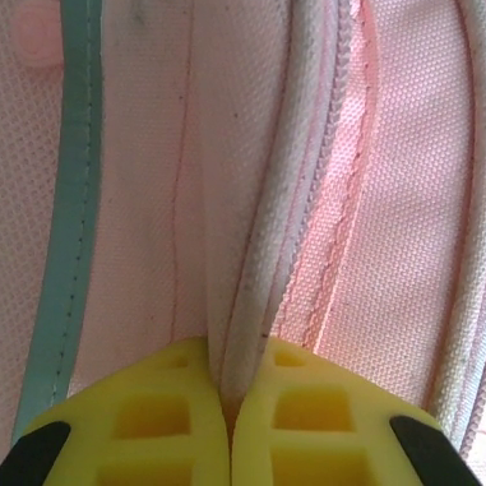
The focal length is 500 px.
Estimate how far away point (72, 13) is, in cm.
10.2
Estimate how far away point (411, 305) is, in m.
0.101
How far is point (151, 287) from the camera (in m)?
0.103
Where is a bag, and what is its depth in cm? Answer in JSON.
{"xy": [362, 138], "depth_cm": 9.9}
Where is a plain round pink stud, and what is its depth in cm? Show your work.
Position in the image: (36, 19)
Edge pixels: (14, 34), (61, 31)
Size in the image = sqrt((61 - 14)**2 + (34 - 31)**2) = 47 px
True size ~ 1.0 cm
Distance from the camera = focal length * true size / size in the image = 500 * 1.0 / 47 = 10.6 cm
